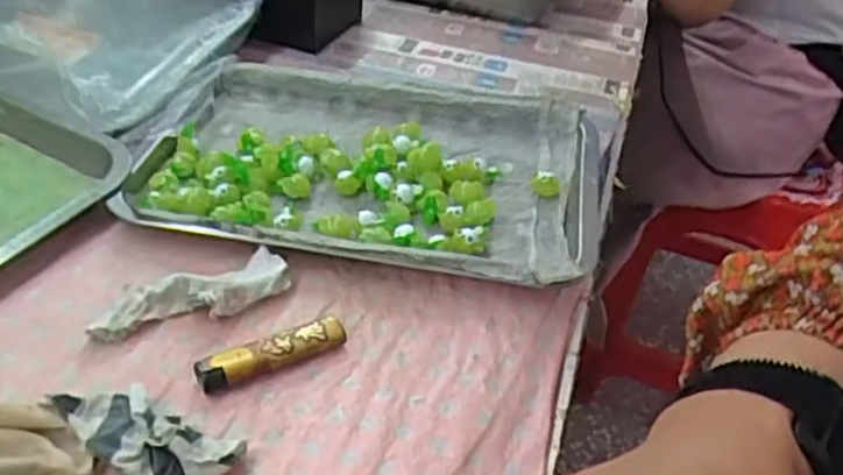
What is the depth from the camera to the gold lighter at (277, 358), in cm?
42.3
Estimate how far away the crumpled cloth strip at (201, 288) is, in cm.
44.9
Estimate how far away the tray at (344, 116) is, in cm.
56.1
